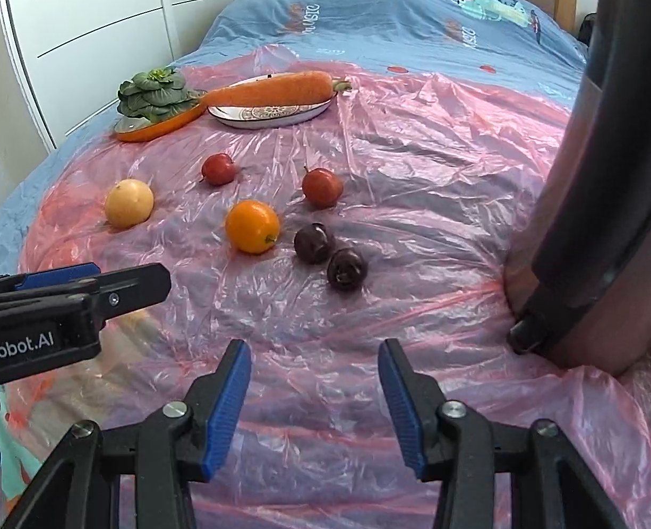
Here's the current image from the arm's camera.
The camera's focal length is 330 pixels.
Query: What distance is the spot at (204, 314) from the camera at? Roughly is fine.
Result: The spot at (204, 314) sits about 0.21 m away.
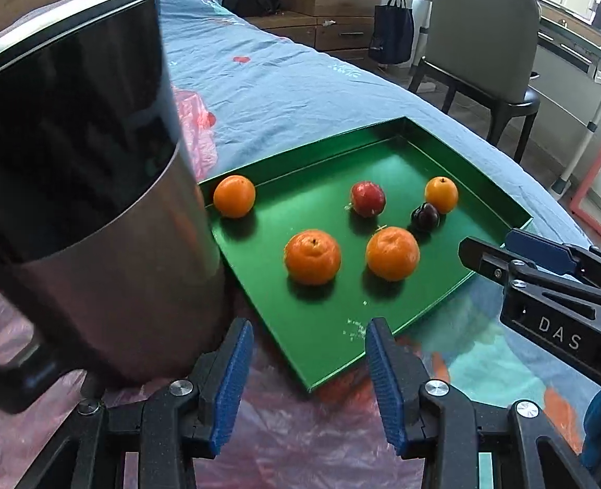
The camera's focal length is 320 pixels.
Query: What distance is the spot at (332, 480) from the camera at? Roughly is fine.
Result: The spot at (332, 480) sits about 0.16 m away.
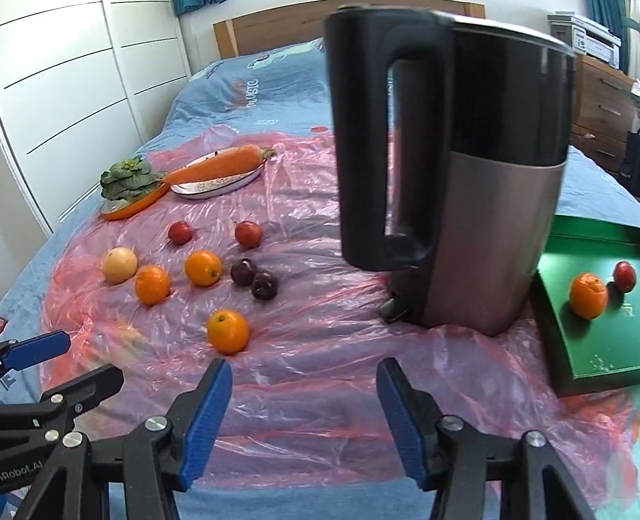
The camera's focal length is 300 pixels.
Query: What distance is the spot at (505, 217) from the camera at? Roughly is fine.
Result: The spot at (505, 217) sits about 0.16 m away.
